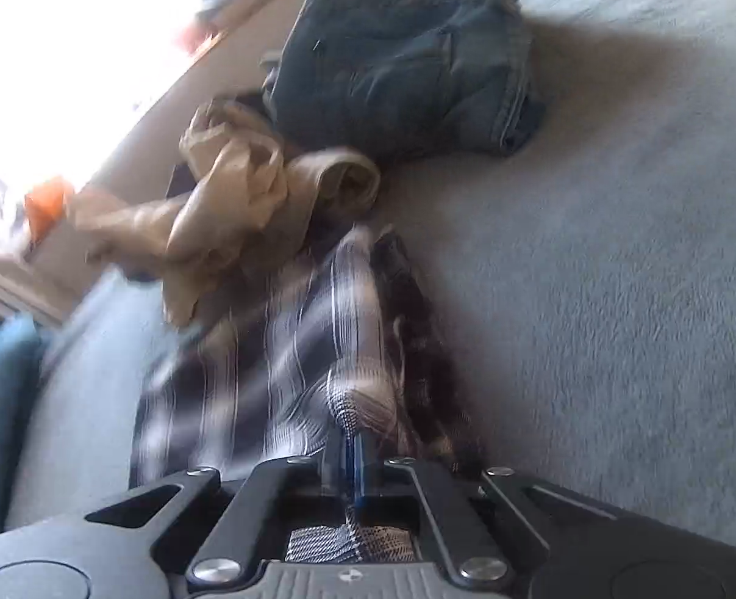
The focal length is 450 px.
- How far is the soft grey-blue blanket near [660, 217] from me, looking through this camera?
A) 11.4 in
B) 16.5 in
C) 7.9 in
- C
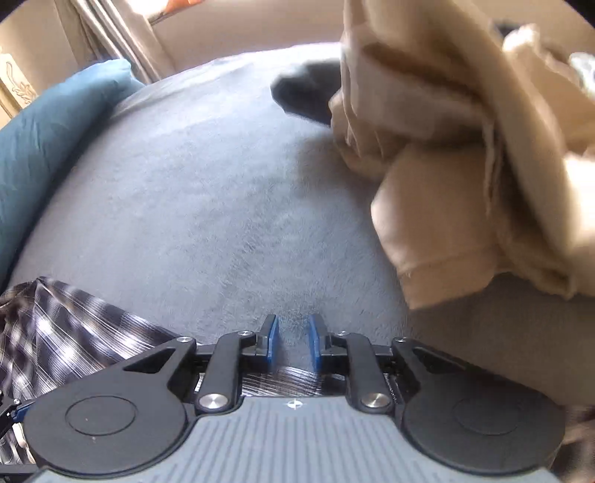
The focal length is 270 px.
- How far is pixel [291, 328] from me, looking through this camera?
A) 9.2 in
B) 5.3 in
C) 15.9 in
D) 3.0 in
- B
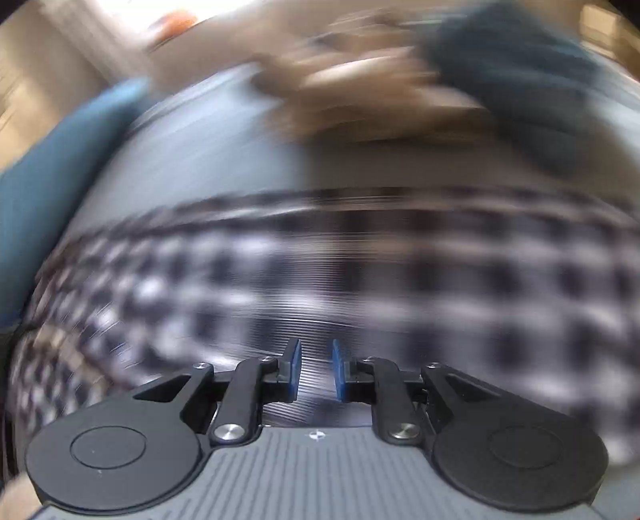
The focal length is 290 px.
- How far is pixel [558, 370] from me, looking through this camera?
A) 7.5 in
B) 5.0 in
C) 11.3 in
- B
